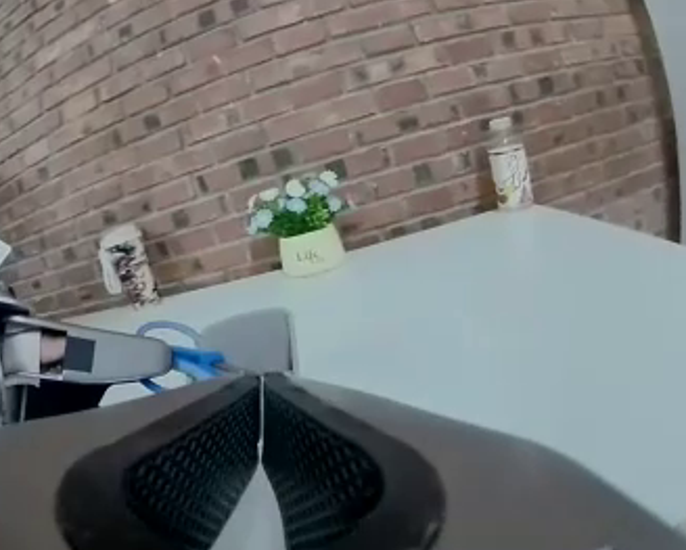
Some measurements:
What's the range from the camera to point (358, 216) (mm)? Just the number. 677
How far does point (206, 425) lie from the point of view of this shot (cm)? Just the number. 7.8
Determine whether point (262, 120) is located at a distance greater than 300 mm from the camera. yes
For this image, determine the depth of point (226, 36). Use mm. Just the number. 509
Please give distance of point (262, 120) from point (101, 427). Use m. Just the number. 0.642
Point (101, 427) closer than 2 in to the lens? no
